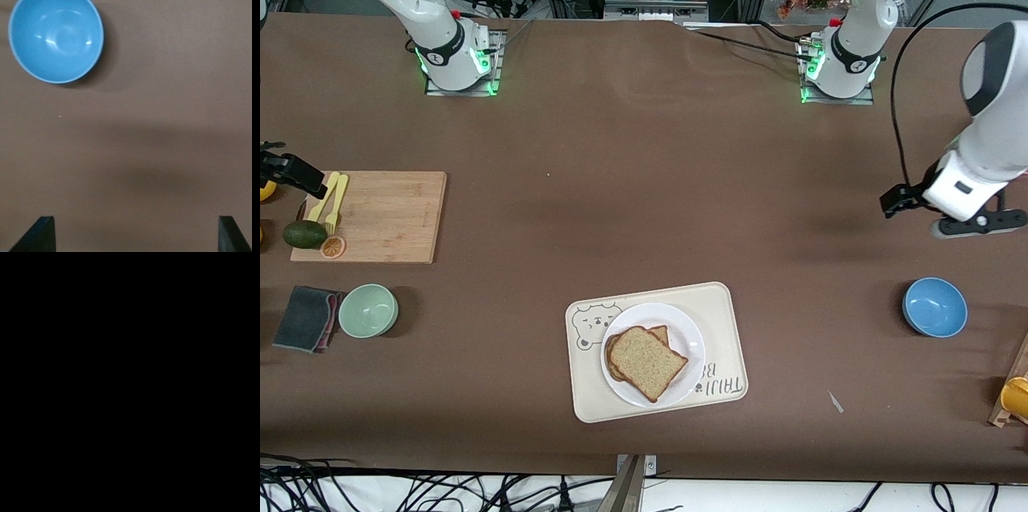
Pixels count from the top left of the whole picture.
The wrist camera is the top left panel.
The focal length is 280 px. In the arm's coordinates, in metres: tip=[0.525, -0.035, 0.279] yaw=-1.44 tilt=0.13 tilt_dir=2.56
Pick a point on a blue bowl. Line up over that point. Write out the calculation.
Blue bowl: at (56, 32)
Going straight down, the gripper lands at: (164, 123)
Error right in the image ≈ -0.162 m
Error up in the image ≈ 0.142 m
Image right, in the arm's axes = (cos(yaw), sin(yaw)) = (cos(-1.44), sin(-1.44)) = (0.130, -0.991)
Image up, in the arm's axes = (-sin(yaw), cos(yaw)) = (0.991, 0.130)
Move = error right × image right + error up × image up = -0.162 × (0.130, -0.991) + 0.142 × (0.991, 0.130) = (0.120, 0.179) m
Goal = tip + move = (0.525, -0.035) + (0.120, 0.179) = (0.645, 0.144) m
Distance to move = √(0.120² + 0.179²) = 0.216 m
Already lined up (within 0.02 m)? 0.216 ≥ 0.02, so no
